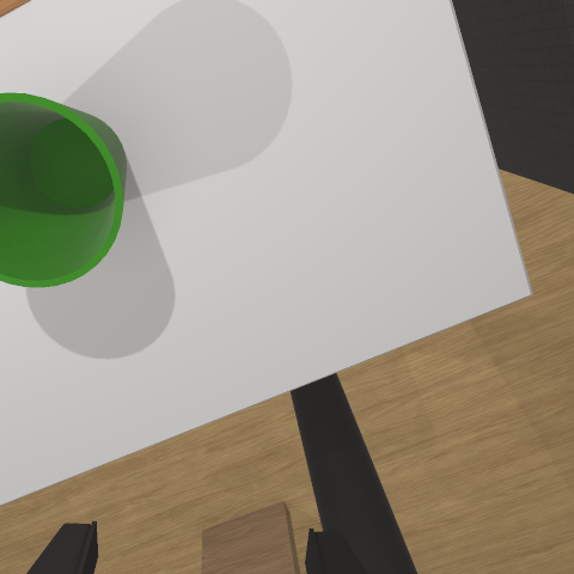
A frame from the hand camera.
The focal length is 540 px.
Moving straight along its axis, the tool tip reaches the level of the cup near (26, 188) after 16.9 cm.
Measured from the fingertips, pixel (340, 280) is 19.9 cm away.
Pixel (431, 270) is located 22.2 cm from the end effector's fingertips.
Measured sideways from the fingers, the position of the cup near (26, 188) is 9.1 cm to the left.
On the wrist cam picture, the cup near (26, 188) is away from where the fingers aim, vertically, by 5.2 cm up.
